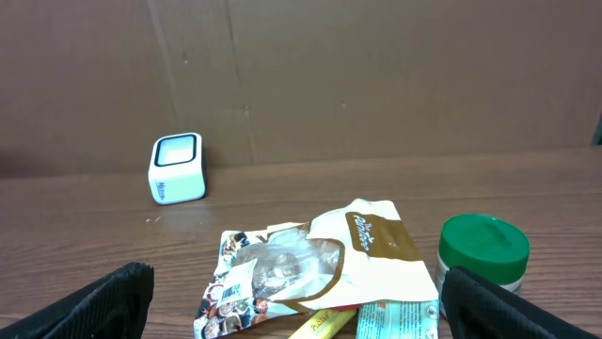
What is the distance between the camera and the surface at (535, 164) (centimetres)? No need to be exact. 52 cm.
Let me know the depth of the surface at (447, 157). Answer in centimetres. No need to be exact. 58 cm.
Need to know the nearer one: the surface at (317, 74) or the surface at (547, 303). The surface at (547, 303).
